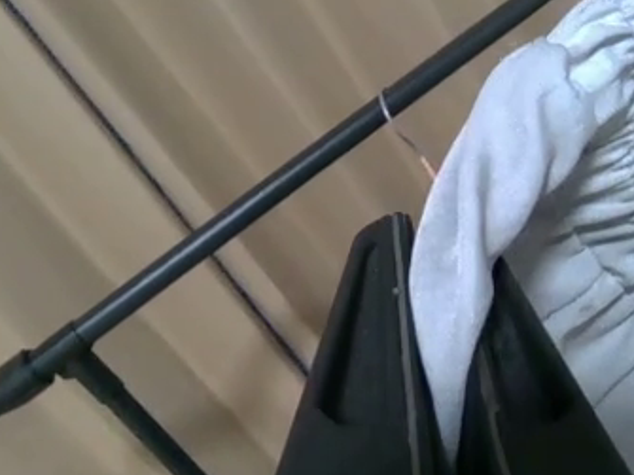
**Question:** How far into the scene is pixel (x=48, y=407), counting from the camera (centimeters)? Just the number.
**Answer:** 77.5

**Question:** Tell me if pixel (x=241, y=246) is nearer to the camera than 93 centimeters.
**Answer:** Yes

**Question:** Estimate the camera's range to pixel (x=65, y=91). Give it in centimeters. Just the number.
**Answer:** 68.0

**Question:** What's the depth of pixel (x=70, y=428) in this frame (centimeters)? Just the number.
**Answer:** 78.6

